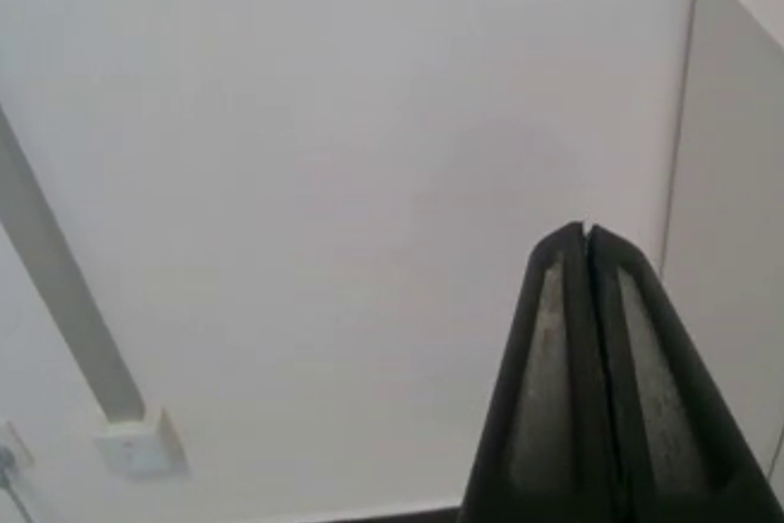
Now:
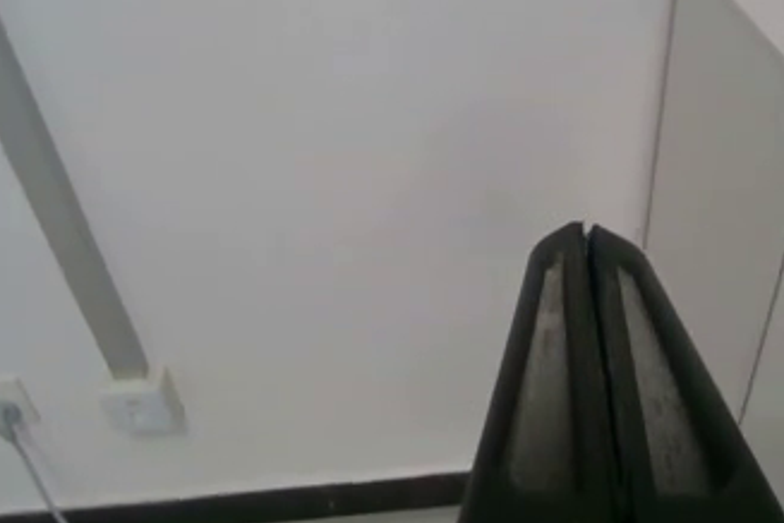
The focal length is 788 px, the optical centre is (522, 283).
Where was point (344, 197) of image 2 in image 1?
[344, 231]
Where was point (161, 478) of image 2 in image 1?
[161, 518]
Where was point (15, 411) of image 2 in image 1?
[7, 455]
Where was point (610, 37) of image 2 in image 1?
[623, 58]
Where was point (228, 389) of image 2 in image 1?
[228, 428]
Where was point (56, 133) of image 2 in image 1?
[39, 171]
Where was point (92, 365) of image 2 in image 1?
[85, 408]
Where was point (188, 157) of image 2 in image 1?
[179, 193]
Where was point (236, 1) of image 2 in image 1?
[225, 30]
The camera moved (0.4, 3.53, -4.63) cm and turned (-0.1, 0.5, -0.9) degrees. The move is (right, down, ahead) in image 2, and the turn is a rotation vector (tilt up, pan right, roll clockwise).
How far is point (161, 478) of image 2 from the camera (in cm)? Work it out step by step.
Same point in image 1: (161, 518)
Lens distortion: small
With the camera's turn undone = (161, 518) rotated by (0.1, -0.5, 0.9) degrees = (149, 512)
Disparity in y = 512 − 478 = 34 px
Pixels from centre = 512 − 283 = 229 px
Depth = (focal length × move down − pixels from centre × move ahead) / disparity = (788 × 3.53 − 229 × (-4.63)) / 34 = (2781.64 − (-1060.27)) / 34 = 3841.91 / 34 = 113.0 cm
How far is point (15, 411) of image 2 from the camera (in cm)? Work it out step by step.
Same point in image 1: (7, 455)
Lens distortion: small
With the camera's turn undone = (7, 455) rotated by (0.1, -0.5, 0.9) degrees = (-5, 446)
Disparity in y = 446 − 411 = 35 px
Pixels from centre = 446 − 283 = 163 px
Depth = (focal length × move down − pixels from centre × move ahead) / disparity = (788 × 3.53 − 163 × (-4.63)) / 35 = (2781.64 − (-754.69)) / 35 = 3536.33 / 35 = 101.0 cm
